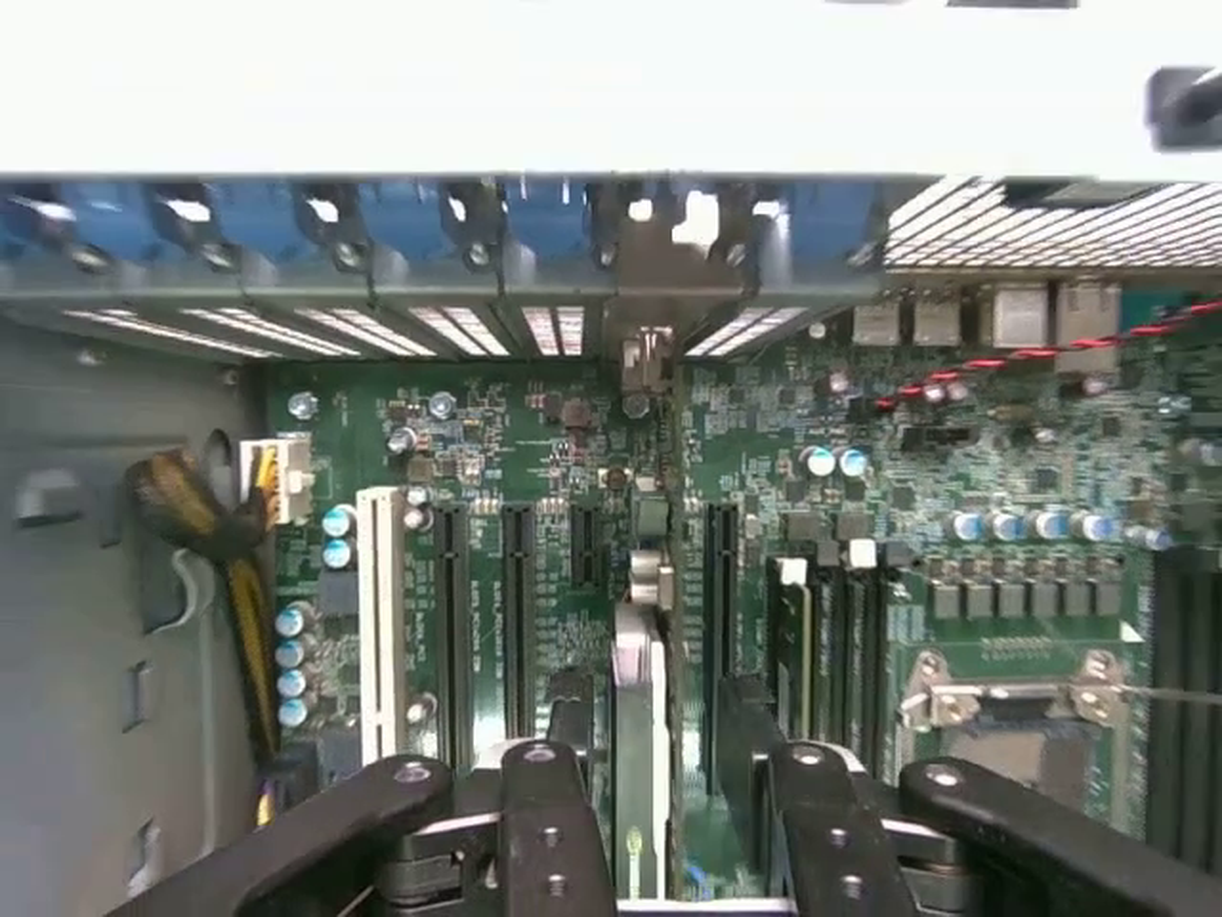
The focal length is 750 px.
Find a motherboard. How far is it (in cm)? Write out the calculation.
Location: (913, 530)
Edge pixels: (278, 651), (1153, 569)
Size in the image = sqrt((1153 - 278)^2 + (651 - 569)^2) = 879 px
Actual size: about 27.3 cm
Depth = focal length * actual size / size in the image = 750 * 27.3 / 879 = 23.3 cm
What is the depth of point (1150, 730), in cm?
23.9
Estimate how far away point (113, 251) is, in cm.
10.9
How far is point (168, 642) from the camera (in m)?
0.184
